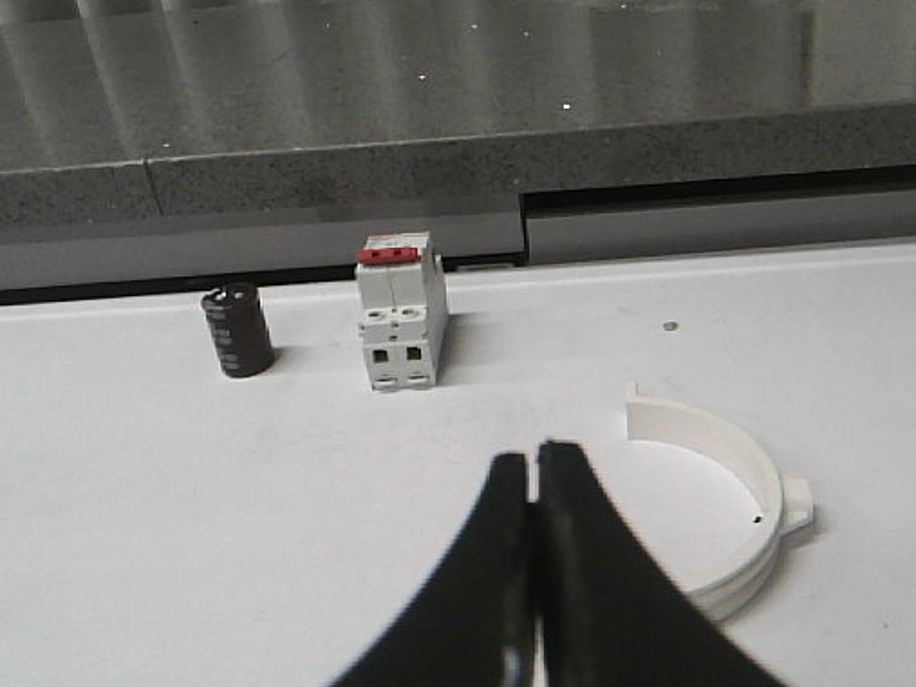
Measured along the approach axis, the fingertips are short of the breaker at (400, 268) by 33.6 cm.
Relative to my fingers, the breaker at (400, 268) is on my left.
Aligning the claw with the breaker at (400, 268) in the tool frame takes 7.3 cm left and 8.9 cm down.
